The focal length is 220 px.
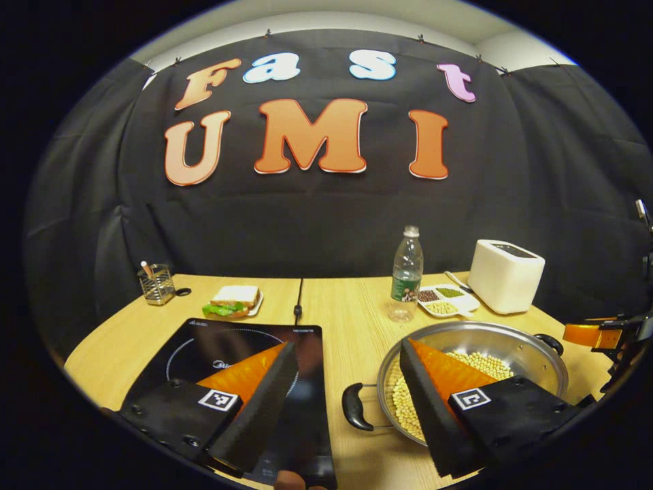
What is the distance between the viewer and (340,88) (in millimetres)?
544

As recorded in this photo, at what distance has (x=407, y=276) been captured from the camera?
0.40 m

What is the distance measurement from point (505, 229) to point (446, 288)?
1.410ft

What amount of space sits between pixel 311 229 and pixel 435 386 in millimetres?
660

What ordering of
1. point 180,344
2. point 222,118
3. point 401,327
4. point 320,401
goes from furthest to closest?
point 222,118 > point 401,327 > point 180,344 > point 320,401

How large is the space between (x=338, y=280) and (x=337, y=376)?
41.7cm

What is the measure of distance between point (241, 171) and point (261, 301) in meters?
0.46

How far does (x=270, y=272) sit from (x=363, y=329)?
18.01 inches

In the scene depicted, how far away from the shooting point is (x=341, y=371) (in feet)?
0.97

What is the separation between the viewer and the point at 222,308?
43.7 cm

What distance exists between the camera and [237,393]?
76 mm

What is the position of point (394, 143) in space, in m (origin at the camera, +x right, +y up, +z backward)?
(0.214, 0.378, -0.611)

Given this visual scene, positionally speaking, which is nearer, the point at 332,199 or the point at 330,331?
the point at 330,331

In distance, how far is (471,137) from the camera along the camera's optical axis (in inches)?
22.26

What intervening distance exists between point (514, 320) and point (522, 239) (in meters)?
0.53

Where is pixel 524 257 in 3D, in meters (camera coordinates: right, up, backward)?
(0.441, -0.031, -0.336)

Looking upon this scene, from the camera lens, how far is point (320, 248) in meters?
0.73

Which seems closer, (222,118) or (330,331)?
(330,331)

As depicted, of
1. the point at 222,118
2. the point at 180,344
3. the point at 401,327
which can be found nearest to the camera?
the point at 180,344

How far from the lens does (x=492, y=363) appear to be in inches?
8.83

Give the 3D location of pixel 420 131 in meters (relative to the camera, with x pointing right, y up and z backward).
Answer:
(0.306, 0.435, -0.583)

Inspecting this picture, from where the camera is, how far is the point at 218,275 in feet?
2.54

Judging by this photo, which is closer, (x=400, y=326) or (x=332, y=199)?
(x=400, y=326)
